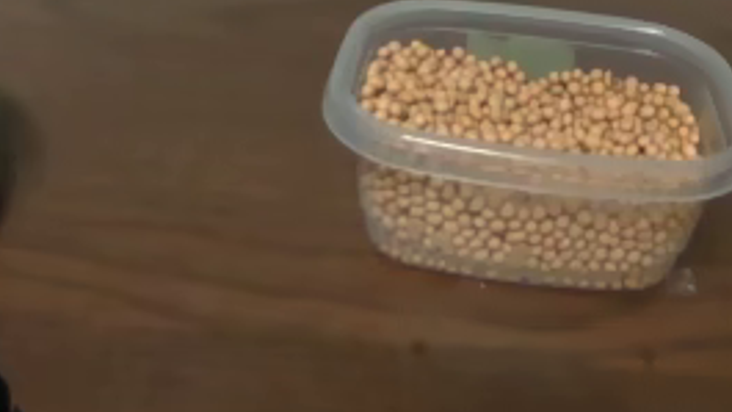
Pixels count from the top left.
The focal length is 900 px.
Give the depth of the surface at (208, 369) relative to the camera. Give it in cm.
About 31.9 centimetres.
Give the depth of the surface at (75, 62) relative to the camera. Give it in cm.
About 47.5 centimetres.
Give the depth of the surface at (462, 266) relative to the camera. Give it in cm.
About 34.8 centimetres.
